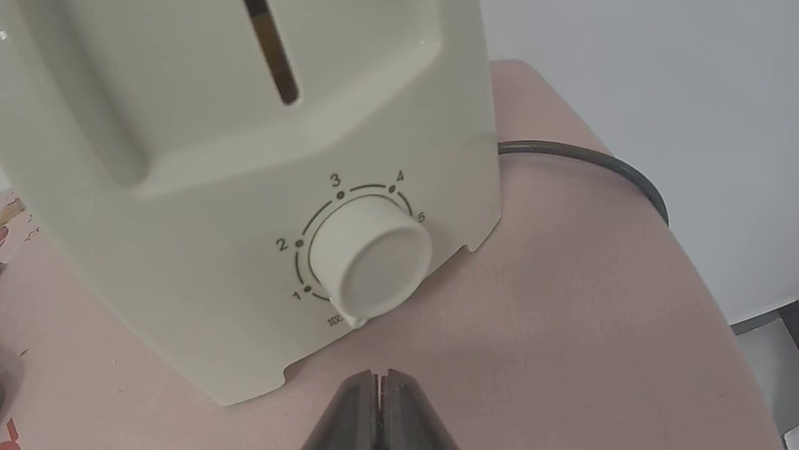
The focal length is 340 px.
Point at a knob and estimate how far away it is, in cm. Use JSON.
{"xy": [381, 259], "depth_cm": 7.8}
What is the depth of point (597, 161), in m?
0.14
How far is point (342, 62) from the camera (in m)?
0.07
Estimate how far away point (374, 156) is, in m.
0.08
